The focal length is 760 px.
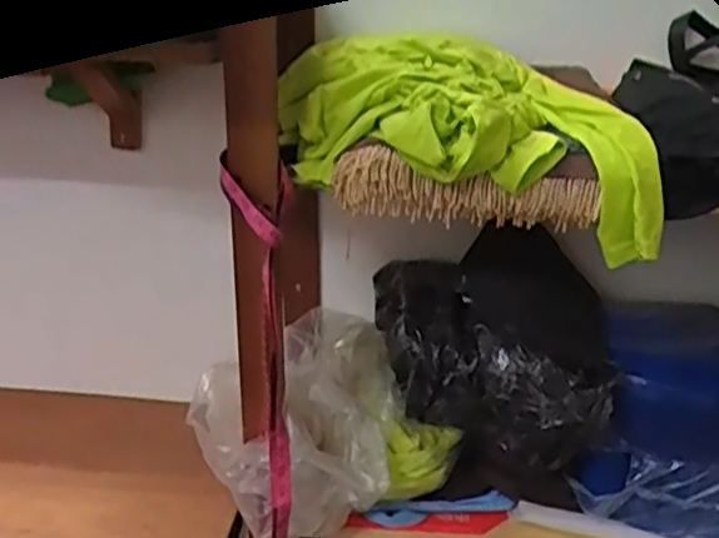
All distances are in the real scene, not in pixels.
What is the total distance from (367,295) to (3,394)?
725 millimetres

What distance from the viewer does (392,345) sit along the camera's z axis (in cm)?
114.4

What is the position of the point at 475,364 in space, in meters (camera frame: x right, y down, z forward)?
(0.152, 0.126, 1.001)

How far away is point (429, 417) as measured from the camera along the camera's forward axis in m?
1.072

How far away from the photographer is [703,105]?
2.909 ft

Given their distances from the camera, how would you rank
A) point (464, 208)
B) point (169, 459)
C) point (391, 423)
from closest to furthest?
point (464, 208) < point (391, 423) < point (169, 459)

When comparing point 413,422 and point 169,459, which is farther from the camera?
point 169,459

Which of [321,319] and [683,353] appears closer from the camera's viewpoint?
[683,353]

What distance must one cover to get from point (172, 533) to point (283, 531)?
0.644 ft

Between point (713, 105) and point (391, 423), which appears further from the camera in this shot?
point (391, 423)

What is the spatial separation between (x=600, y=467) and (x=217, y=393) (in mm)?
551

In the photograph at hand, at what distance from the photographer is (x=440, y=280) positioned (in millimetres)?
1100

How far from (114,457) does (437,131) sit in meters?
0.844

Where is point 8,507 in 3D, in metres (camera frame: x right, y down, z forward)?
(-0.539, 0.366, 1.168)

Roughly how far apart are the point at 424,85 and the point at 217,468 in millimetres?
602

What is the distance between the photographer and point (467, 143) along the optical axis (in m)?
0.822

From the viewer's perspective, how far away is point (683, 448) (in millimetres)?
1051

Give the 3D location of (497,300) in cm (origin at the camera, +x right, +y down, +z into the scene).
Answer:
(19.0, 4.4, 104.4)

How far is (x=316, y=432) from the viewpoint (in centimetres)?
104.6

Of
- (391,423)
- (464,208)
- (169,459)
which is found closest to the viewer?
(464,208)

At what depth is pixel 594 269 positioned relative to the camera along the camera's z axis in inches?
44.69

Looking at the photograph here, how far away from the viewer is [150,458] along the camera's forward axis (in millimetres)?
1275

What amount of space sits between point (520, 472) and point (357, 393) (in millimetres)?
264
